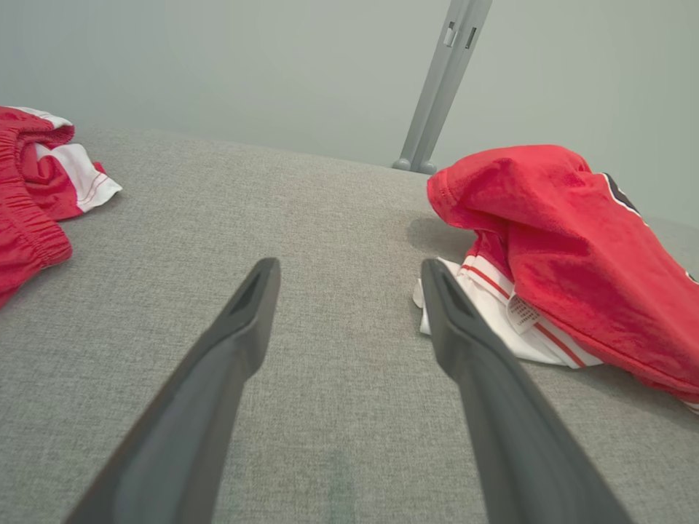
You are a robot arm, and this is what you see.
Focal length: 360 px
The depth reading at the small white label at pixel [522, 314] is 22.9 cm.
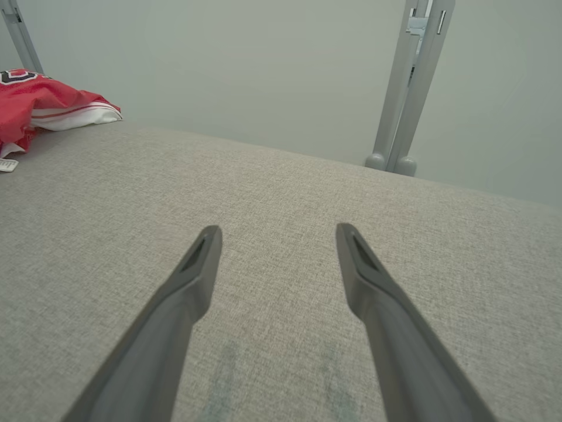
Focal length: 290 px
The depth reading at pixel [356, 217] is 22.9 cm.
